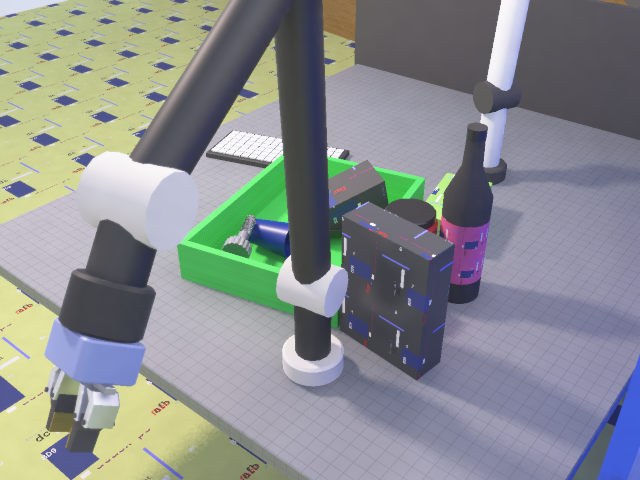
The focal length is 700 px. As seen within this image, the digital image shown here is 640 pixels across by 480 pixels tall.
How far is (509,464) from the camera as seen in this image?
894 mm

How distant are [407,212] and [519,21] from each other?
1.546ft

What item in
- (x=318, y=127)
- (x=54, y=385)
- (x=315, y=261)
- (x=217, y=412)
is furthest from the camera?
(x=217, y=412)

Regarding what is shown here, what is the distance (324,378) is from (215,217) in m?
0.396

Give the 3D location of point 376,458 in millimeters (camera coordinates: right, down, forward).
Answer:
(73, 281, 902)

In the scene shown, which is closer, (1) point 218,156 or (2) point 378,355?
(2) point 378,355

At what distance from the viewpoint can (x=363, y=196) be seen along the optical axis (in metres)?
1.259

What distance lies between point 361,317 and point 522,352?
0.252m

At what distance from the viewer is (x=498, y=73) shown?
137.4 cm

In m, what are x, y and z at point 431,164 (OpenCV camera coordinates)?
(0.250, -0.170, 1.577)

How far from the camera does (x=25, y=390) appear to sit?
2.021 m

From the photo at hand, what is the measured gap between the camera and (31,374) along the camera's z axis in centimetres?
207.5

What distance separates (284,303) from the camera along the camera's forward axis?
1.138 metres

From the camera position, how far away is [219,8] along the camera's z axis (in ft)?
17.354

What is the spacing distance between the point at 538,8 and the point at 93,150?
226.7cm

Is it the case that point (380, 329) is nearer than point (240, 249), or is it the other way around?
point (380, 329)

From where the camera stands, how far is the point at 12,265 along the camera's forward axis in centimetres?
125.6
